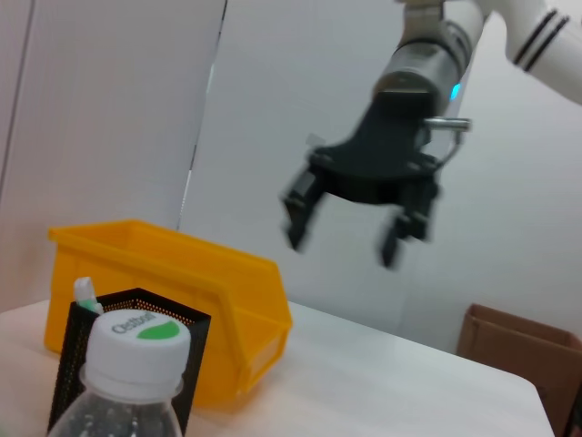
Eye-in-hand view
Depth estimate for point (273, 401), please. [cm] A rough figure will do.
54
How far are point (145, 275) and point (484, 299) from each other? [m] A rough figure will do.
2.54
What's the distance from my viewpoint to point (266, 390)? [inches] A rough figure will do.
22
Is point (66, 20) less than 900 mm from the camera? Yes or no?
Yes
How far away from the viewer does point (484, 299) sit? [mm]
2746
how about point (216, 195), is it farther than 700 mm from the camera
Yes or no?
Yes
